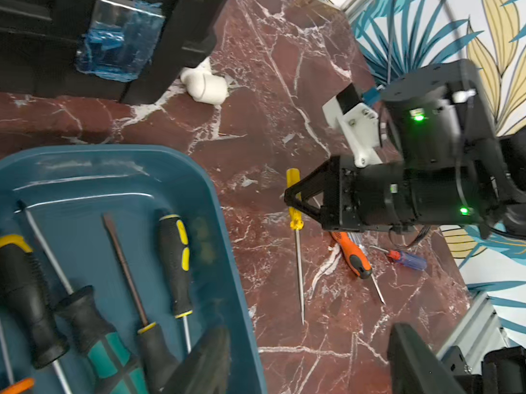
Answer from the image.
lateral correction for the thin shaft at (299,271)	left: 1.1cm
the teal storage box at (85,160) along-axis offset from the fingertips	15.8cm
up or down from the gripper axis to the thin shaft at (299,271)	down
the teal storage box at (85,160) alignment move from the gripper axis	left: 17.0cm / down: 2.9cm
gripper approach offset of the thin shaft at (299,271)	23.6cm
